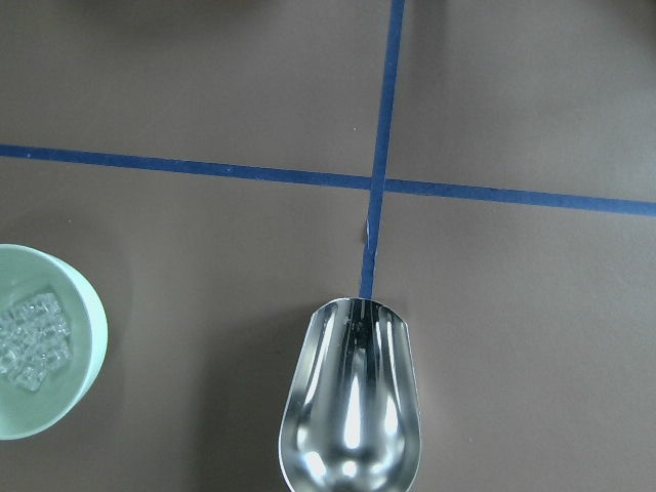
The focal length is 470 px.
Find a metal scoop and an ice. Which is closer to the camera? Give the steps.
Metal scoop: at (350, 438), depth ≈ 33.8 cm
Ice: at (35, 330), depth ≈ 37.9 cm
Depths: 33.8 < 37.9
Answer: metal scoop
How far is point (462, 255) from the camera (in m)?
0.36
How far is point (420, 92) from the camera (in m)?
0.37
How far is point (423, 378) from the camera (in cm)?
36.4
